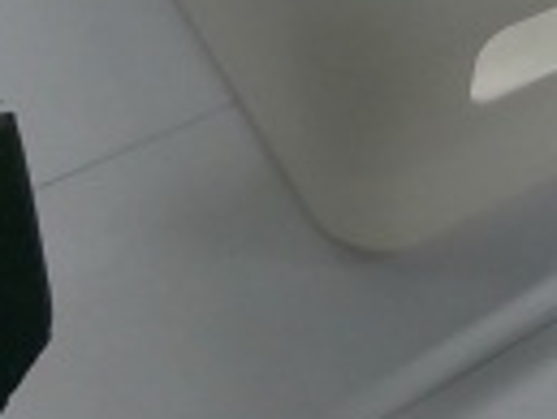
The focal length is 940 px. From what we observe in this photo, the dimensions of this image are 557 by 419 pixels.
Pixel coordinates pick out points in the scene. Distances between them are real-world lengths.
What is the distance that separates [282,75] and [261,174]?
2.17 inches

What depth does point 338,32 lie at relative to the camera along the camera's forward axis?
147 millimetres

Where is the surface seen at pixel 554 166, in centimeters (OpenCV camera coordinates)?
(6.4, -1.0, 21.1)

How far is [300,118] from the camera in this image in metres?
0.186

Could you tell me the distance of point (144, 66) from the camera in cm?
25.6

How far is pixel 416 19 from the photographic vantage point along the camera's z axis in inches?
5.61

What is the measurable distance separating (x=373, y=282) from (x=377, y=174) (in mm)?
40

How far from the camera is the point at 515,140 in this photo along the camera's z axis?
0.626 ft

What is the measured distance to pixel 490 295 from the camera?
209mm

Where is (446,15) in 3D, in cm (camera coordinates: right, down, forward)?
(2.6, -3.0, 14.3)

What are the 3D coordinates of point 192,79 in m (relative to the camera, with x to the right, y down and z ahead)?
(-0.021, -0.034, 0.252)

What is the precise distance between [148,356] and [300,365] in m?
0.033

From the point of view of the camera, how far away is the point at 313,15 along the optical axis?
5.81 inches

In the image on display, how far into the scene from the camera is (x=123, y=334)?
214 millimetres

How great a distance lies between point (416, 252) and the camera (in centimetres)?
21.7

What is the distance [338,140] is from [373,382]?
0.186 feet
